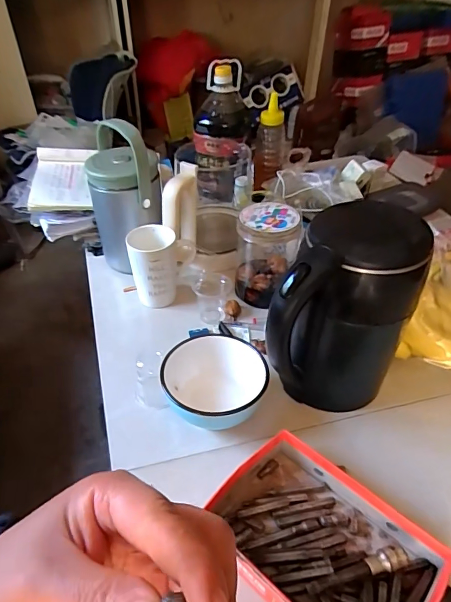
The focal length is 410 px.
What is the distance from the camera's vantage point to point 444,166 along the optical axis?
2.103 m

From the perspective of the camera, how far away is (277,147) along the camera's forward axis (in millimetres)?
993

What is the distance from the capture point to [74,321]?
4.176 feet

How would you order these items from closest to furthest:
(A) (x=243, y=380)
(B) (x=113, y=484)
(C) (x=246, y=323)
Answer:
(B) (x=113, y=484)
(A) (x=243, y=380)
(C) (x=246, y=323)

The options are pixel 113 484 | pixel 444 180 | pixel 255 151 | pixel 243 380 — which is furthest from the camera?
pixel 444 180

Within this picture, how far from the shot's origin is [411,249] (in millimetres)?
445

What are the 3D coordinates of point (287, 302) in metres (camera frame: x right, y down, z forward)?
(0.063, 0.004, 0.439)

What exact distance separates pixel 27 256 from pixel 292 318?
1439 mm

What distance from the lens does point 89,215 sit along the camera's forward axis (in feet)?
2.878

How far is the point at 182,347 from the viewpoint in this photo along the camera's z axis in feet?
1.851

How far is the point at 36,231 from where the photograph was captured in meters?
1.659

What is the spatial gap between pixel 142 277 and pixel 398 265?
406 mm

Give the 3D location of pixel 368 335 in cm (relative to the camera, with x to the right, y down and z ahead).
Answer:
(17.3, 4.6, 52.2)

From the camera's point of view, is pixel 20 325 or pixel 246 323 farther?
pixel 20 325

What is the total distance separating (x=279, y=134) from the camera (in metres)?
0.981

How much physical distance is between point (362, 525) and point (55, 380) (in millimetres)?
987

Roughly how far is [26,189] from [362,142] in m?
1.742

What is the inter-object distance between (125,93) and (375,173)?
1032mm

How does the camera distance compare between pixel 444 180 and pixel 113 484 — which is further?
pixel 444 180

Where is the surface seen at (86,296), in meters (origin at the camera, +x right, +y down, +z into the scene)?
(-0.455, -0.012, 1.314)

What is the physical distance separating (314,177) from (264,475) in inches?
27.88

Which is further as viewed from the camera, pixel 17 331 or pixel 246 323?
pixel 17 331

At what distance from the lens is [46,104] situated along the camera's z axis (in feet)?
5.964
